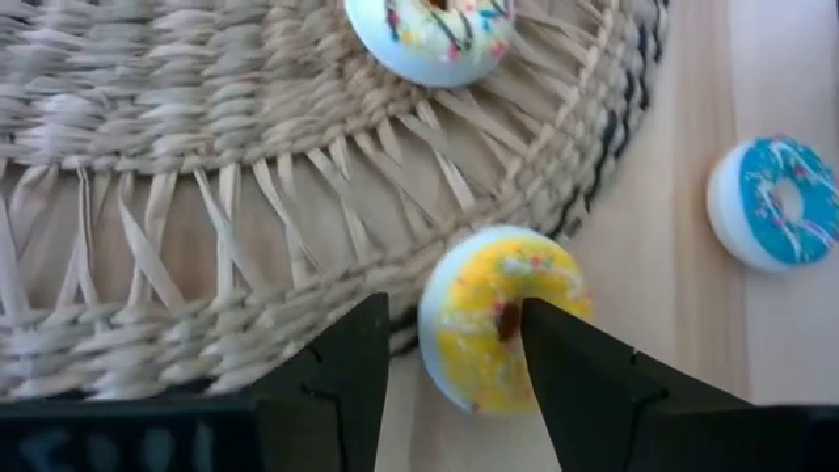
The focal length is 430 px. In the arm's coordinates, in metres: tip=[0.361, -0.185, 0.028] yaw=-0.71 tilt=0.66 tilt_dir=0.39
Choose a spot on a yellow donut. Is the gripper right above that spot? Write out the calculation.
Yellow donut: pixel (492, 321)
Spot straight below the gripper: (462, 313)
Gap right in the image ≈ 0.004 m
Gap up in the image ≈ -0.002 m
Image right, in the arm's axes = (cos(yaw), sin(yaw)) = (cos(-0.71), sin(-0.71)) = (0.758, -0.652)
Image up, in the arm's axes = (-sin(yaw), cos(yaw)) = (0.652, 0.758)
Move = gap right · image right + gap up · image up = 0.004 · (0.758, -0.652) + (-0.002) · (0.652, 0.758) = (0.002, -0.004) m
New position = tip + move = (0.361, -0.185) + (0.002, -0.004) = (0.363, -0.189) m
Distance to move = √(0.002² + (-0.004)²) = 0.004 m
Lined up (within 0.02 m)? 0.004 < 0.02, so yes
